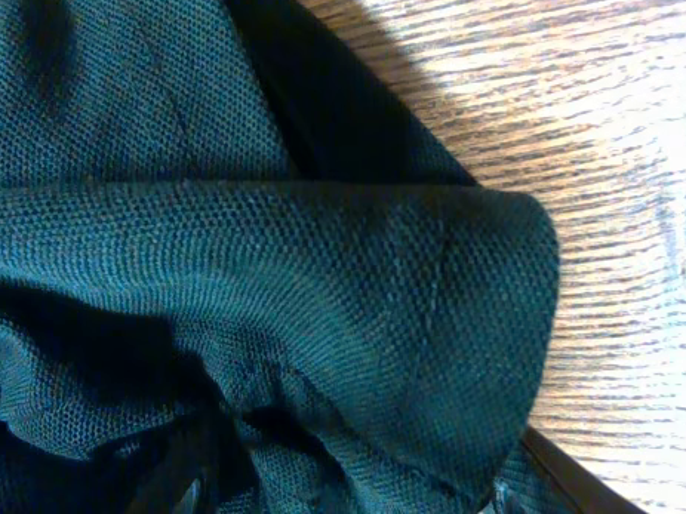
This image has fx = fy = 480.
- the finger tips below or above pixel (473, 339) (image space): Below
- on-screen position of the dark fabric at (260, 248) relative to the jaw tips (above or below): Above
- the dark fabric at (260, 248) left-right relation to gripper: Left
